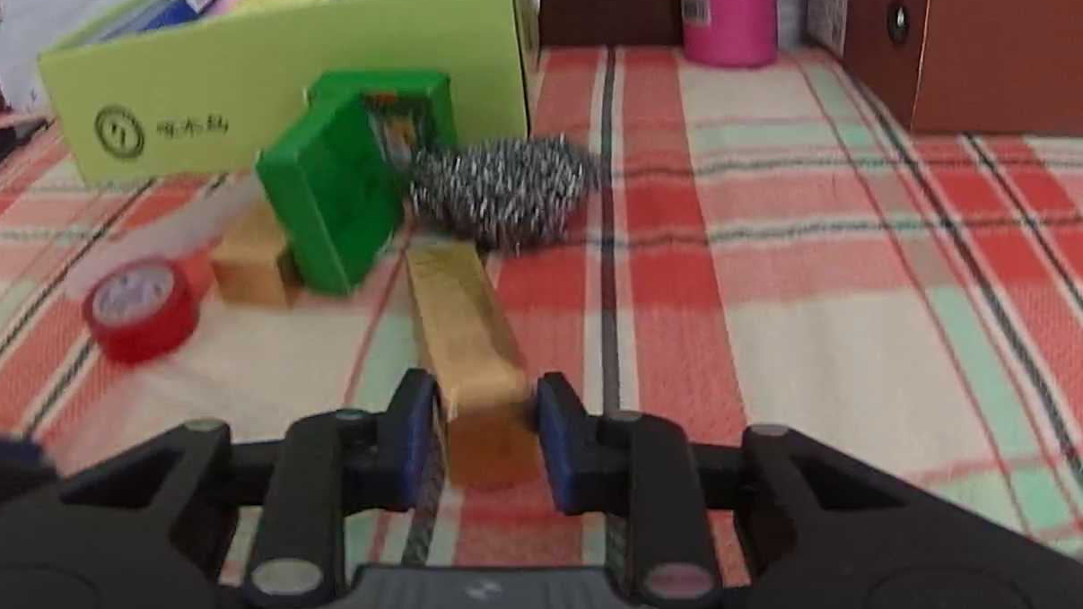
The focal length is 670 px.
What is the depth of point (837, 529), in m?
0.059
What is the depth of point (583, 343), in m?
0.217
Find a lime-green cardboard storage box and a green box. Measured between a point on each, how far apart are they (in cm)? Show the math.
Lime-green cardboard storage box: pixel (193, 97), depth: about 31.8 cm
Green box: pixel (327, 182), depth: about 24.1 cm
Gap across the image: about 10.5 cm
Depth gap = 31.8 - 24.1 = 7.7 cm
Distance = sqrt(gap across the image^2 + depth gap^2) = sqrt(10.5^2 + 7.7^2) = 13.0 cm
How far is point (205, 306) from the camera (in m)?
0.252
